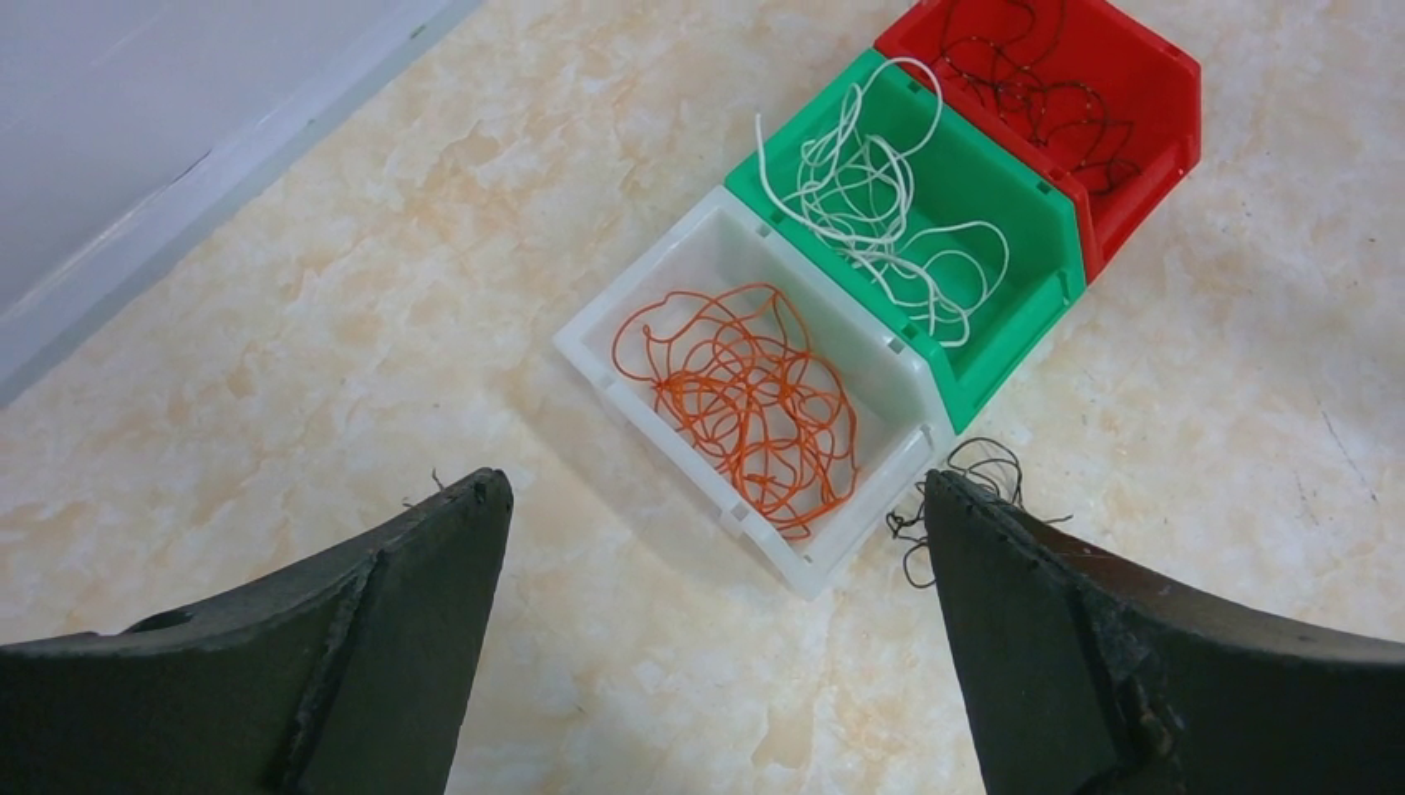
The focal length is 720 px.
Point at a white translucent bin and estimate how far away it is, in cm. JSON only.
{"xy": [719, 252], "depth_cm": 39.7}
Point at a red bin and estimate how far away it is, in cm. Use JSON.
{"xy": [1066, 81], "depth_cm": 45.1}
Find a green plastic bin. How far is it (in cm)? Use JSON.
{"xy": [978, 186], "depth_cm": 40.0}
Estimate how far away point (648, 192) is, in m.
0.457
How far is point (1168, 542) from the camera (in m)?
0.406
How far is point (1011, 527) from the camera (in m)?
0.108
